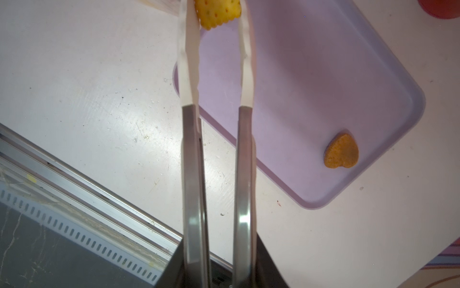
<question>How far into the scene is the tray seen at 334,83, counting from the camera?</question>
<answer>~23cm</answer>
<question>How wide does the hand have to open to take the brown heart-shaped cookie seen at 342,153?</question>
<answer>~5cm</answer>
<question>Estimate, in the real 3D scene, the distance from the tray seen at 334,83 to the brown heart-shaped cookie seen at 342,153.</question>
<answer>~10cm</answer>
